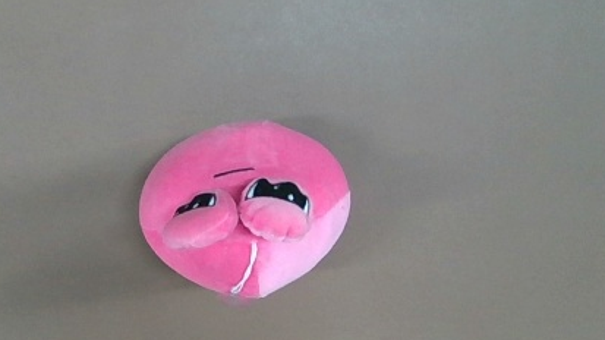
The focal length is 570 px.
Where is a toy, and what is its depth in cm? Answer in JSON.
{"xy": [245, 205], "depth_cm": 41.9}
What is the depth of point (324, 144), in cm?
58.1
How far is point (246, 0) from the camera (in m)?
0.559
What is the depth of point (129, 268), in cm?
60.9
